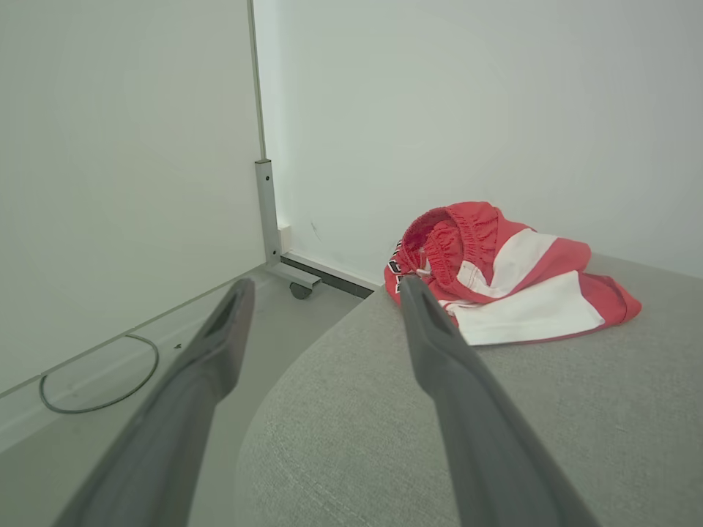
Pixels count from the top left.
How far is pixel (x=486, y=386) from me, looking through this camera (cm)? around 7.1 centimetres
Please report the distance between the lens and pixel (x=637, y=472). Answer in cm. around 22.6 centimetres
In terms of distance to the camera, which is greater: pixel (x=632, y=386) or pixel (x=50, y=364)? pixel (x=50, y=364)
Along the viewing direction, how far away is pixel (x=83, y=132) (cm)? around 58.5 centimetres
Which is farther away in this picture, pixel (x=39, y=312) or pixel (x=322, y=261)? pixel (x=322, y=261)
